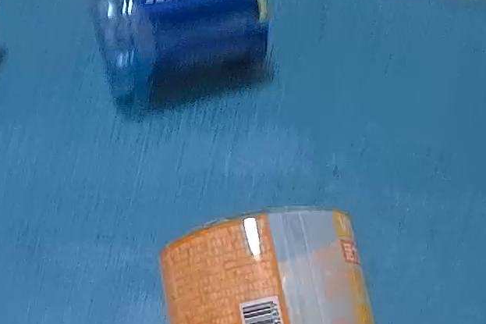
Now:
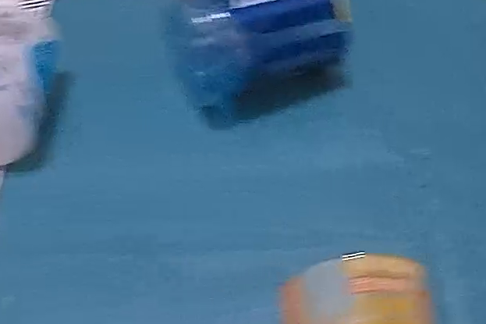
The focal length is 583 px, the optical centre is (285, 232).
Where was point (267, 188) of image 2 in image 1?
[164, 185]
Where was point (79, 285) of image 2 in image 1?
out of view
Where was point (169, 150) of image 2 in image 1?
[78, 137]
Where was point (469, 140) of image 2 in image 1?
[391, 153]
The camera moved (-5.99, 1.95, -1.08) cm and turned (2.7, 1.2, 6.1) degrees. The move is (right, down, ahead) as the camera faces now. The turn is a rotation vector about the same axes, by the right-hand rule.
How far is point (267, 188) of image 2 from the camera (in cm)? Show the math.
Match in image 1: (164, 185)
Lens distortion: small
Without the rotation = (164, 185) rotated by (-2.7, -1.2, -6.1) degrees = (149, 226)
Disparity in x = 149 − 267 = -118 px
Pixels from centre = 149 − 285 = -136 px
Depth = (focal length × move right − pixels from centre × move ahead) / disparity = (583 × (-5.99) − (-136) × (-1.08)) / (-118) = (-3492.17 − 146.88) / (-118) = -3639.05 / (-118) = 30.8 cm
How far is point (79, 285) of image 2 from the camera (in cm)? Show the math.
Match in image 1: out of view, so can't triangulate
Depth ≈ 26.7 cm
